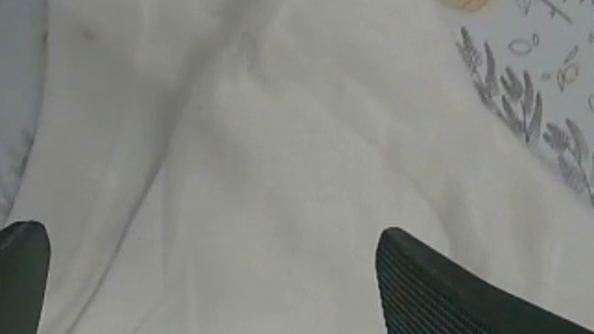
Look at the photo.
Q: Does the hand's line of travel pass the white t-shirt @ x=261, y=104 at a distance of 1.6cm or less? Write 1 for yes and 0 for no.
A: 0
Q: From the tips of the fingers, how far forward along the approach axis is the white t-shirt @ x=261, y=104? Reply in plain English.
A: 7.2cm in the pointing direction.
